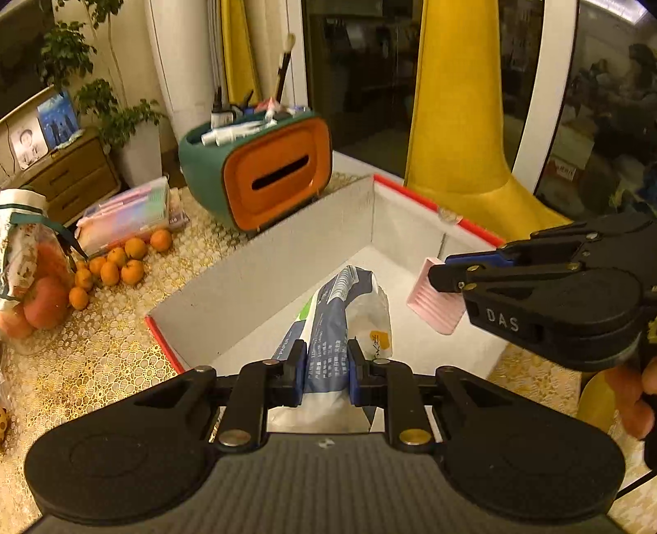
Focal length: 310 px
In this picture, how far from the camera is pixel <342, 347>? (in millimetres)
Pixel <342, 347> sits about 125 mm away.
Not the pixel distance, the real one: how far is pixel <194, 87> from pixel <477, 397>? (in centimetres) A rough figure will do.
It comes to 161 cm.
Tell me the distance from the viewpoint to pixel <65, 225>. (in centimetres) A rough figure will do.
Somewhere near 108 cm.
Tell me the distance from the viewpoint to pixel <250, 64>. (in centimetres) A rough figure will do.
Roughly 117 cm.
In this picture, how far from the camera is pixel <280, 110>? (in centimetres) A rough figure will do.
Estimated at 40 cm.
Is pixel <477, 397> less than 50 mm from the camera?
no
